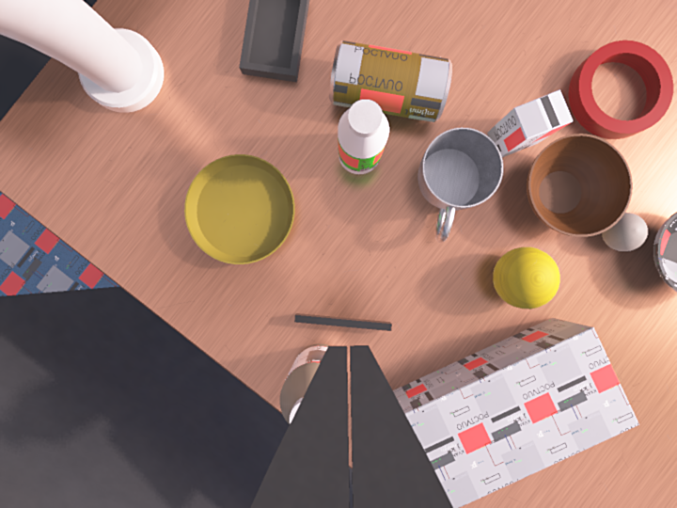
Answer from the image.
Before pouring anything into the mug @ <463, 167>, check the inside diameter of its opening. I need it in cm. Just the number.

7.8

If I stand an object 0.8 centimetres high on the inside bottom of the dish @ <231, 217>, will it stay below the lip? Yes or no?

yes

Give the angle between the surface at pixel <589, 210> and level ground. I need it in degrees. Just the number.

48

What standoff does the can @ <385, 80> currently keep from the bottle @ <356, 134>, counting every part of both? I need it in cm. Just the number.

1.6

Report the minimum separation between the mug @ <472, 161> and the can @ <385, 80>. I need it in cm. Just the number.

2.2

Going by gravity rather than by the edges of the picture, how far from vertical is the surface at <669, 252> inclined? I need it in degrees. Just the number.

90

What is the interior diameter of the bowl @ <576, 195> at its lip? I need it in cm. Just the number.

10.4

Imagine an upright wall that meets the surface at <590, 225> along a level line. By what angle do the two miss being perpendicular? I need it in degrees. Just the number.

62

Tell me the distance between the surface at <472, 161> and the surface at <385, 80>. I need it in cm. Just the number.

13.9

